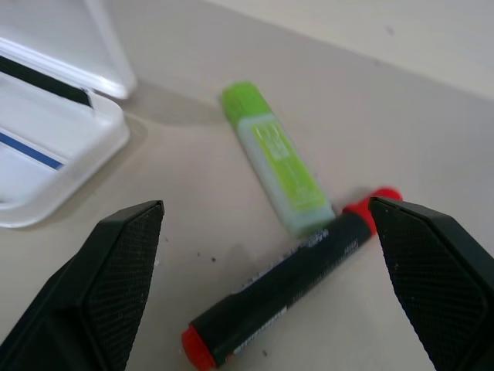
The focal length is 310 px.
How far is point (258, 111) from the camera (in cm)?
19.6
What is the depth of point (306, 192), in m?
0.167
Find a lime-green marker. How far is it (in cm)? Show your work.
Pixel: (277, 158)
Edge pixels: (254, 170), (293, 146)
Size in pixels = √((293 - 254)² + (170 - 146)²) = 46 px
Physical size ≈ 2.7 cm
Depth = focal length · physical size / size in pixels = 310 · 2.7 / 46 = 18.2 cm
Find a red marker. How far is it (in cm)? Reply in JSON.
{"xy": [292, 287], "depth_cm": 13.3}
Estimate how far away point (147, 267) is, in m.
0.085
